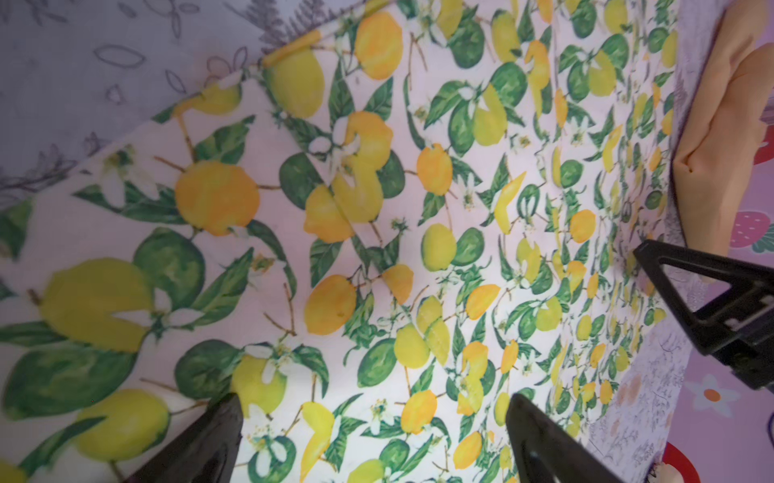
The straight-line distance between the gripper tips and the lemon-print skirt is 2.3 inches.
